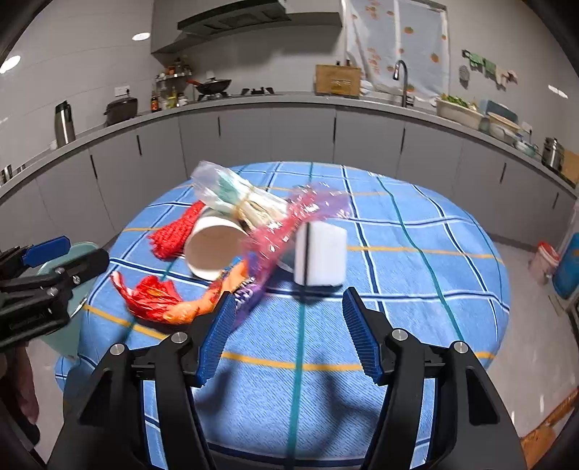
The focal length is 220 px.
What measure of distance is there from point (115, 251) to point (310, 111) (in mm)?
1329

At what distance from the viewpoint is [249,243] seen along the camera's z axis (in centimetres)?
19.4

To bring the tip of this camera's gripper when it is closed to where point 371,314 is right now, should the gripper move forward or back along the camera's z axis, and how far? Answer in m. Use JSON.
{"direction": "back", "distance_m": 0.041}

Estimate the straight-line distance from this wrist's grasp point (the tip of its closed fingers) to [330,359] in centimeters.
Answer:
7.5

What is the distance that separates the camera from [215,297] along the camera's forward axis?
17.6 cm

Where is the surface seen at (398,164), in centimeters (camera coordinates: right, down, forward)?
(71.5, -46.3, 124.6)

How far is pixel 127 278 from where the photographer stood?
8.43 inches

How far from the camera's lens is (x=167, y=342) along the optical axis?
0.221ft

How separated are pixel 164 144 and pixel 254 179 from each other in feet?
4.84

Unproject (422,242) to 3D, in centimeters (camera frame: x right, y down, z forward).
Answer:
(19.4, 0.8, 27.9)

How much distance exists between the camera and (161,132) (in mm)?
1380

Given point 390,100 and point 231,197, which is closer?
point 231,197

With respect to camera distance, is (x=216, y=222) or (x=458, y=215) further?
(x=458, y=215)

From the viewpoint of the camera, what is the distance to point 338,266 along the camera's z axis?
0.21 metres

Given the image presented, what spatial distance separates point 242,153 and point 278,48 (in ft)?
3.50

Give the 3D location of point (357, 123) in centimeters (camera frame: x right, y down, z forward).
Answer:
(43.0, -69.6, 118.9)

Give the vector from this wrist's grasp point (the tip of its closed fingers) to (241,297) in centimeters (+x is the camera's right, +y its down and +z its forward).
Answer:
(-4.0, 1.5, 5.5)

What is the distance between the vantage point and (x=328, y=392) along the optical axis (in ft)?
0.43

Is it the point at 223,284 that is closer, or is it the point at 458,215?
the point at 223,284

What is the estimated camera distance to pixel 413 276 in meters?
0.23

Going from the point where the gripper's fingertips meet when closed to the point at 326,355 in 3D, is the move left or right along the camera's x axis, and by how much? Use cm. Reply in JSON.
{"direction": "right", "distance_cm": 3.1}

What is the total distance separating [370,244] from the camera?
28.3cm

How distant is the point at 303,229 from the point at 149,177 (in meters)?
1.65

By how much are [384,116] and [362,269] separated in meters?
1.25

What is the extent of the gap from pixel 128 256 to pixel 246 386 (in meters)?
0.23

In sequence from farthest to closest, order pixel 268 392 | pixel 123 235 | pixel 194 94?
1. pixel 194 94
2. pixel 123 235
3. pixel 268 392

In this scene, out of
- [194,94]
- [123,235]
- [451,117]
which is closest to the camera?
[123,235]
